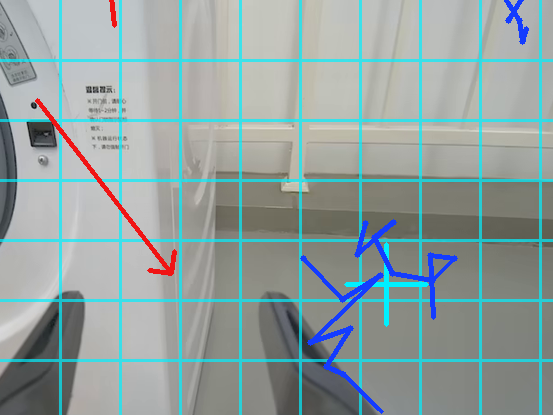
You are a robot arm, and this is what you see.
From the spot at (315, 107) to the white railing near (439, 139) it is 0.33 metres.
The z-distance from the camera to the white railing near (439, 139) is 1.33 metres.
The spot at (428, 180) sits 1.49 metres from the camera.
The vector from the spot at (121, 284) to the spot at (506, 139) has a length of 1.20 metres.
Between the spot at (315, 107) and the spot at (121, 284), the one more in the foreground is the spot at (121, 284).
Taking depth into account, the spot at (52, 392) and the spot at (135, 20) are 0.28 metres apart.
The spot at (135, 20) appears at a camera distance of 0.30 metres.
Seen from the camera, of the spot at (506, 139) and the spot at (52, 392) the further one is the spot at (506, 139).
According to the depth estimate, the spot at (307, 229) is 1.26 metres from the camera.
